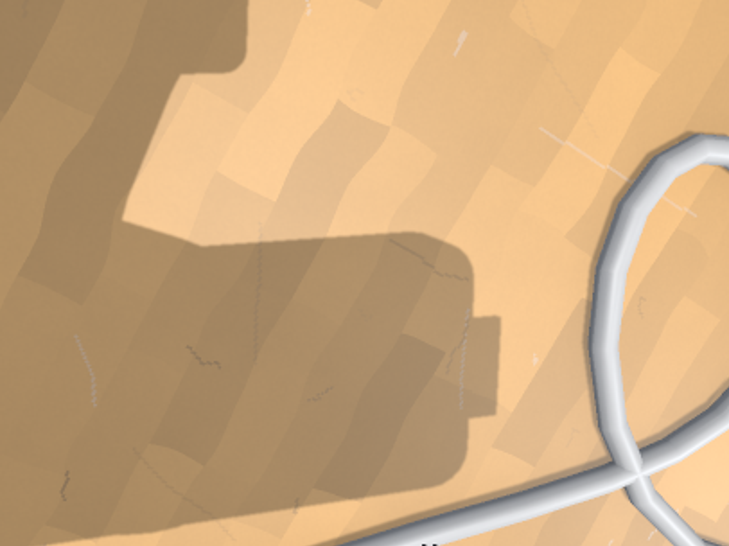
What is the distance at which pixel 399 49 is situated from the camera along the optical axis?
12.6cm

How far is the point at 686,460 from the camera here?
0.163 m

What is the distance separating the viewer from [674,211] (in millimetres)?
148

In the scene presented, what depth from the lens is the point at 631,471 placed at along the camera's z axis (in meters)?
0.152

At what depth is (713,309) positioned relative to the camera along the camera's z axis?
0.156 m

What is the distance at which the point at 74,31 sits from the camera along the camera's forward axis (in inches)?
4.44

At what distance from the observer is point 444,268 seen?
0.137m

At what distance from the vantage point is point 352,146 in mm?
128

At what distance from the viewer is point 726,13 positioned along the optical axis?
0.463 feet
